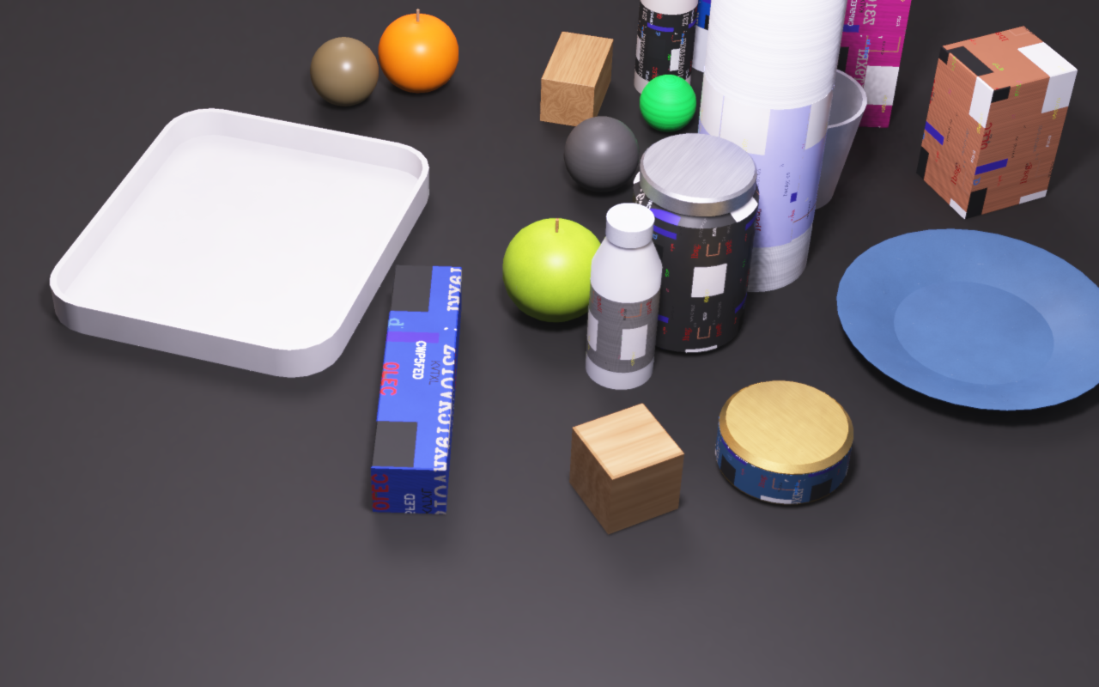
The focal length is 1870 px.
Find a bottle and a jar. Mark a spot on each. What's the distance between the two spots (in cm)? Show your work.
Bottle: at (623, 300), depth: about 119.6 cm
Jar: at (700, 236), depth: about 120.3 cm
Gap across the image: about 6.5 cm
Depth gap = 120.3 - 119.6 = 0.7 cm
Distance = sqrt(gap across the image^2 + depth gap^2) = sqrt(6.5^2 + 0.7^2) = 6.5 cm
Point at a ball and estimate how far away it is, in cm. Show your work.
Position in the image: (601, 154)
Opposite edges: (601, 116), (601, 191)
Apparent size = 191 - 116 = 75 px
True size: about 5.6 cm
Distance from the camera = focal length * true size / apparent size = 1870 * 5.6 / 75 = 139.6 cm
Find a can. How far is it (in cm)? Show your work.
Position in the image: (784, 442)
Opposite edges: (718, 431), (850, 453)
Apparent size = sqrt((850 - 718)^2 + (453 - 431)^2) = 134 px
True size: about 8.3 cm
Distance from the camera = focal length * true size / apparent size = 1870 * 8.3 / 134 = 115.8 cm
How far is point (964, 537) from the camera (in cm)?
115.4
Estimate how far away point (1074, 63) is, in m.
1.574
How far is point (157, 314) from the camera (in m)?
1.285
